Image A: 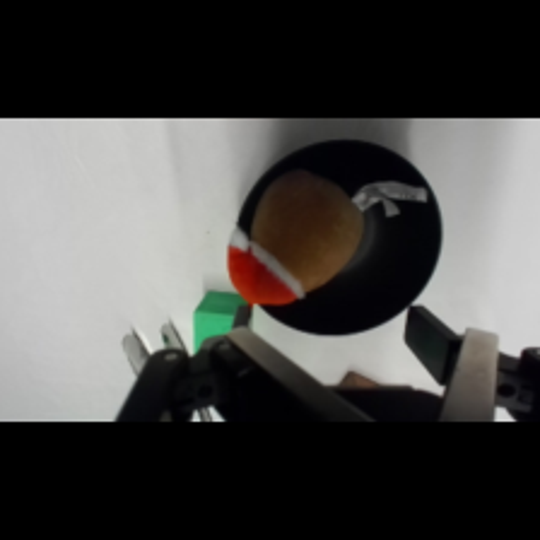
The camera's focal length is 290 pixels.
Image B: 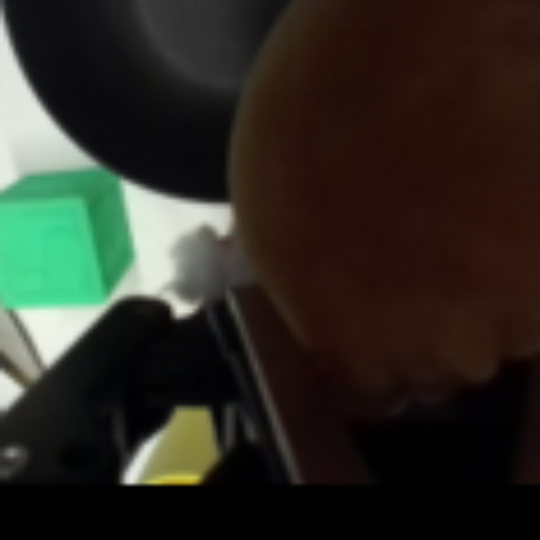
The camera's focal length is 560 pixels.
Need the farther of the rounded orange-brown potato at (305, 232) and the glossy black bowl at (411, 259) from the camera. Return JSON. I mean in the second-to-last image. {"result": "glossy black bowl"}
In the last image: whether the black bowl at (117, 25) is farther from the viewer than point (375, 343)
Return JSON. {"result": true}
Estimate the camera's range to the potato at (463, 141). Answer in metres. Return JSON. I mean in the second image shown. {"result_m": 0.09}
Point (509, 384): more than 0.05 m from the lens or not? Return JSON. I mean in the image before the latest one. {"result": true}
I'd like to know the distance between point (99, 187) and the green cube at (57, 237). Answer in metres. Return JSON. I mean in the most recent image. {"result_m": 0.03}
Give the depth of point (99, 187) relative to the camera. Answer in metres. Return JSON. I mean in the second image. {"result_m": 0.26}
